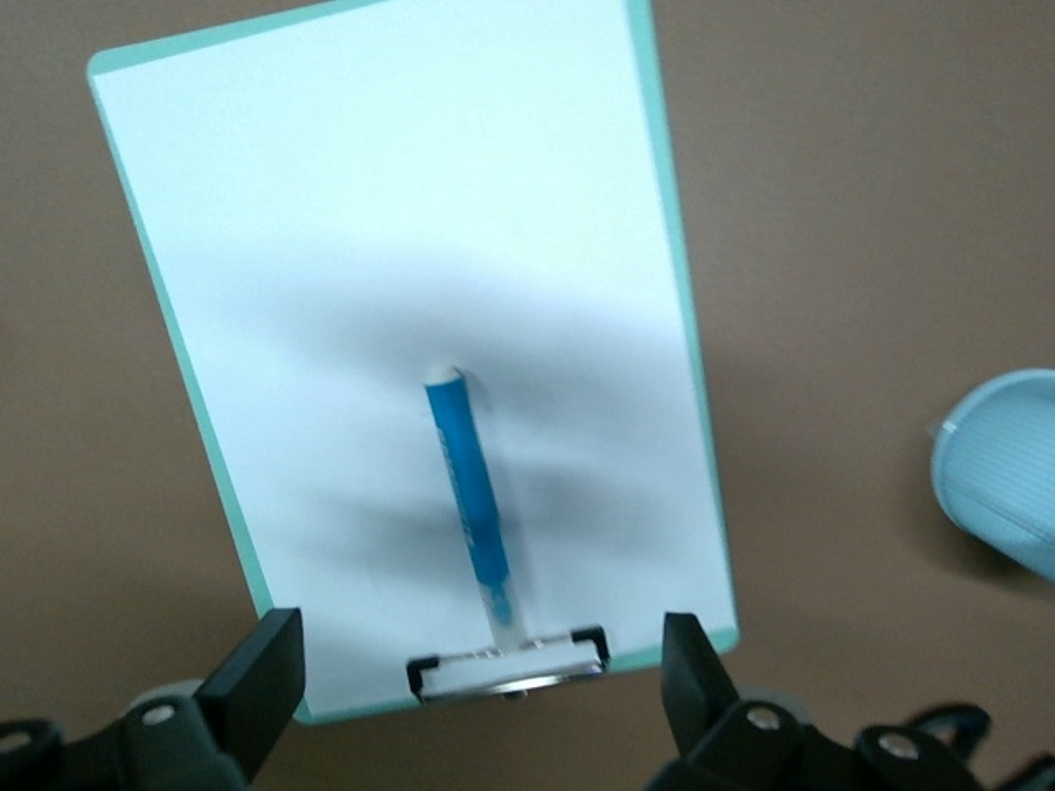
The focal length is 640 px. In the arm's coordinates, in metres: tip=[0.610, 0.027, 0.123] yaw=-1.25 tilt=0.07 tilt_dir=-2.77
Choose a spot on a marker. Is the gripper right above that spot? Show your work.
Marker: at (470, 496)
Where the gripper would land: (503, 481)
Error right in the image: about -0.013 m
Error up in the image: about -0.002 m
Image right, in the arm's axes = (cos(yaw), sin(yaw)) = (cos(-1.25), sin(-1.25)) = (0.315, -0.949)
Image up, in the arm's axes = (-sin(yaw), cos(yaw)) = (0.949, 0.315)
Move = error right * image right + error up * image up = -0.013 * (0.315, -0.949) + (-0.002) * (0.949, 0.315) = (-0.006, 0.012) m
Target = tip + move = (0.610, 0.027) + (-0.006, 0.012) = (0.604, 0.039) m
Length of the move = sqrt((-0.006)^2 + 0.012^2) = 0.013 m
Lined up (within 0.02 m)? 0.013 < 0.02, so yes
